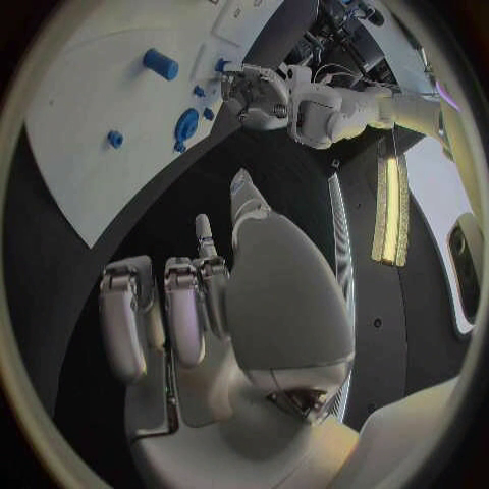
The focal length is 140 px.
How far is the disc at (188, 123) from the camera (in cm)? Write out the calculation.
Actual size ≈ 5.8 cm
Edge pixels: (180, 140), (195, 110)
Apparent size = √((195 − 180)² + (140 − 110)²) = 34 px
Distance from the camera = focal length × actual size / apparent size = 140 × 5.8 / 34 = 23.9 cm
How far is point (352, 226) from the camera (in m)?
1.468
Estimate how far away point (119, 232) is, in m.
0.236
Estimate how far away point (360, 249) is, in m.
1.269
